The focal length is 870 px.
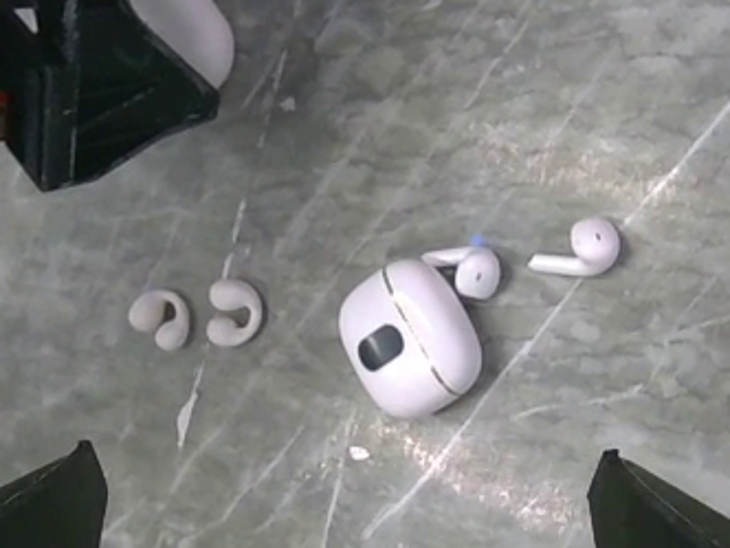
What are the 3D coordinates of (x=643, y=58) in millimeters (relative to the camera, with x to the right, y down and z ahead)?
(92, -70, 292)

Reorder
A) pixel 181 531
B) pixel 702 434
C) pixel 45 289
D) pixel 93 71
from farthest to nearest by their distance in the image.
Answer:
pixel 45 289, pixel 181 531, pixel 93 71, pixel 702 434

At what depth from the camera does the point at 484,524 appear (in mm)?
303

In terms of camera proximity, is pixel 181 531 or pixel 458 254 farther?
pixel 181 531

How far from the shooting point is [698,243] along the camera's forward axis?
0.278 m

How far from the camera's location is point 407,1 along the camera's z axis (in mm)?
337

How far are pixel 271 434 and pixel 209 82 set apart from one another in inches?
5.83

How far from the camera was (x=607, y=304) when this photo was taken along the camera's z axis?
0.290 m

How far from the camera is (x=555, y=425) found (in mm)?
294

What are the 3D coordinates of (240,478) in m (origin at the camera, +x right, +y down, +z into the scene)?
(-0.052, 0.086, 0.357)

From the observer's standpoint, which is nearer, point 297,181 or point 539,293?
point 539,293

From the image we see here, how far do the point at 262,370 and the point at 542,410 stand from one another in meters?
0.119

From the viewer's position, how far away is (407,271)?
0.305 m

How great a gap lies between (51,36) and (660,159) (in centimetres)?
19.5

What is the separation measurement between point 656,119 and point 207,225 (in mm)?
187

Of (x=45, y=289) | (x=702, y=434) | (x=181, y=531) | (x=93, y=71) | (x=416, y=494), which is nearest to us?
(x=702, y=434)

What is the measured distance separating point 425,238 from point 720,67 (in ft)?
0.372

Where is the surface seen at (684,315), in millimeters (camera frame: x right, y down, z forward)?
(103, 14, 277)

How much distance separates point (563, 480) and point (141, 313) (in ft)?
0.629

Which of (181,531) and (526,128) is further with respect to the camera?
(181,531)

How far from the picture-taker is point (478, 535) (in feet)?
0.999

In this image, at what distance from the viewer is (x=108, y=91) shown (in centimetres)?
30.6

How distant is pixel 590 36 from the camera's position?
0.301 m
